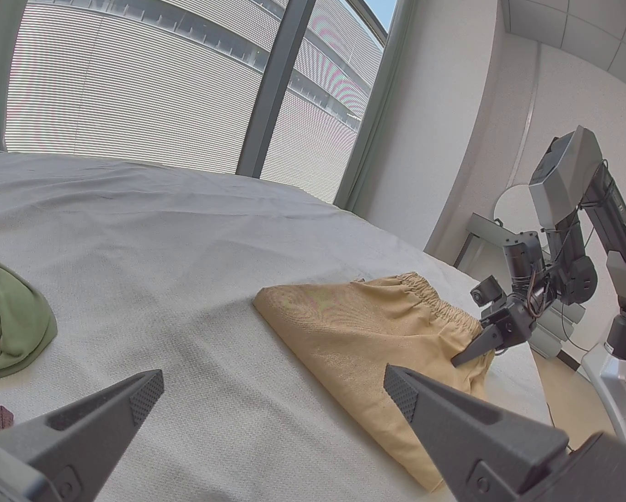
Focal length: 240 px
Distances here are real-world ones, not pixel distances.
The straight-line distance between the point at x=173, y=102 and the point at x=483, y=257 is 2.856 m.
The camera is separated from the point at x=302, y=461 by 0.131 m.
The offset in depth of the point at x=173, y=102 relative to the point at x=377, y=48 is -0.747 m.
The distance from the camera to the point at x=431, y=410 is 0.066 m.
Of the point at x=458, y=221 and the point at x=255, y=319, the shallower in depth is the point at x=255, y=319.
